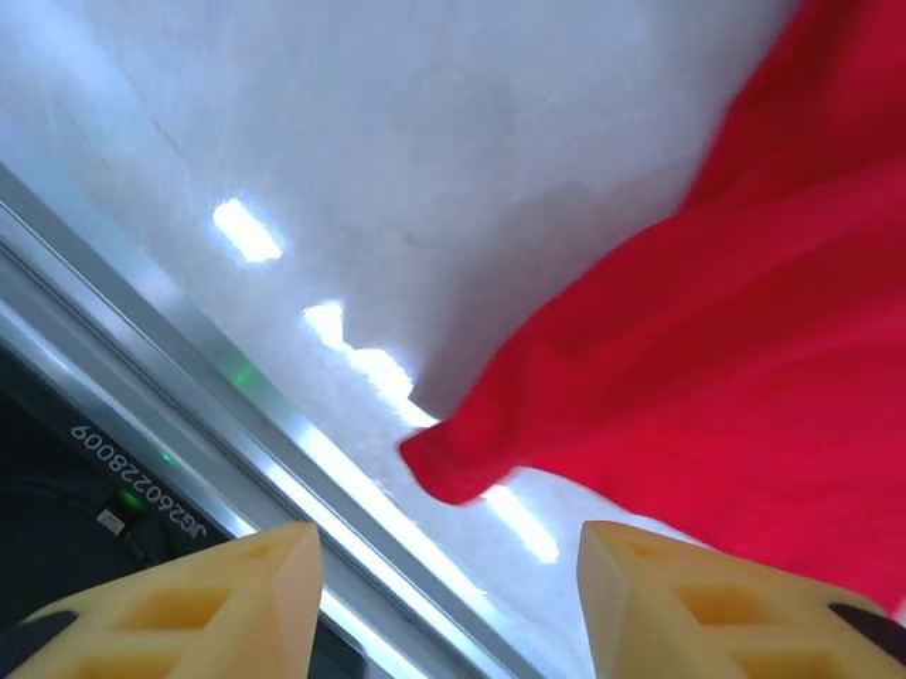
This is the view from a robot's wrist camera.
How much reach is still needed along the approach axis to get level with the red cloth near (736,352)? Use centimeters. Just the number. 5.0
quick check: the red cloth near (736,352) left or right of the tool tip right
